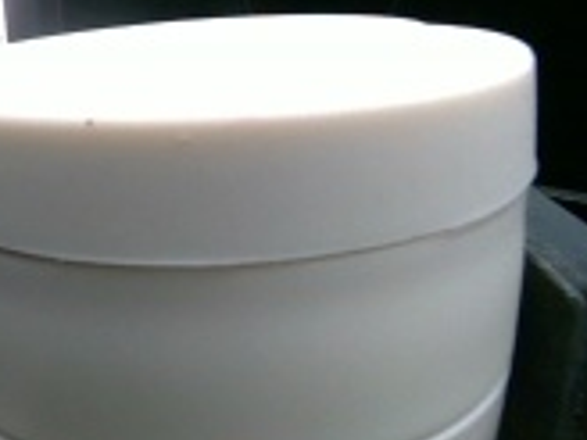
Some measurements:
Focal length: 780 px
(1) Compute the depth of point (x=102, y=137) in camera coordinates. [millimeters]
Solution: ~53 mm
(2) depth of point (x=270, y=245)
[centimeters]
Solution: ~5.7 cm
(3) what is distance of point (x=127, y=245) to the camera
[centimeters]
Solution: ~5.5 cm
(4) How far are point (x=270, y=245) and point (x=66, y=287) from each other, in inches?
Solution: ~0.6 in
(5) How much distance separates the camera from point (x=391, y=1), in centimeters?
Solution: ~128.4 cm
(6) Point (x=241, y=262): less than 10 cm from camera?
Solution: Yes
